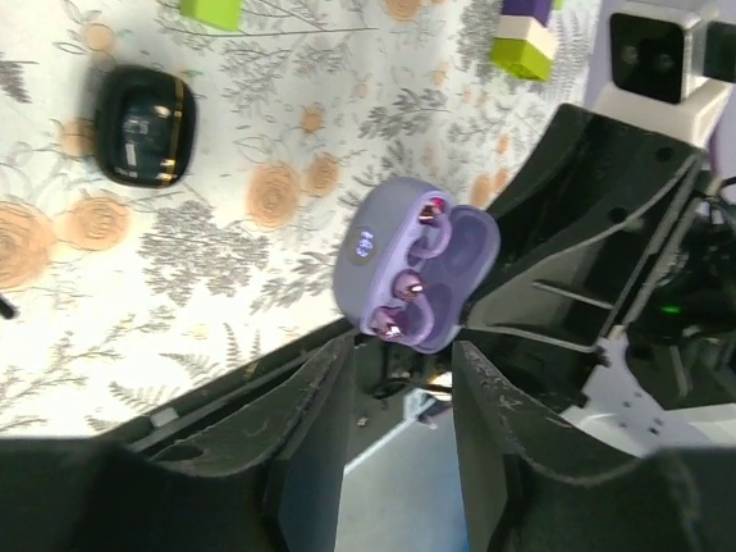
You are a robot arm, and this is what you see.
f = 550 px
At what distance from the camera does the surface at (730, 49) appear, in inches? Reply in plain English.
The distance from the camera to the surface at (730, 49) is 8.7 inches.

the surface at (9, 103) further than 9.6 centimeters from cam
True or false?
True.

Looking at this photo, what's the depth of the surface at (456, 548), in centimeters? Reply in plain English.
From the lens, the surface at (456, 548) is about 80.1 centimeters away.

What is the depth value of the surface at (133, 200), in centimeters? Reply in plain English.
Seen from the camera, the surface at (133, 200) lies at a depth of 27.9 centimeters.

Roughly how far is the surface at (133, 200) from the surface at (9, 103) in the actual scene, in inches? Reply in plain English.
Straight-line distance, the surface at (133, 200) to the surface at (9, 103): 2.6 inches.

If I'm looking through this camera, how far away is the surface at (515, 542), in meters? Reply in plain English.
Measured from the camera, the surface at (515, 542) is 0.059 meters away.

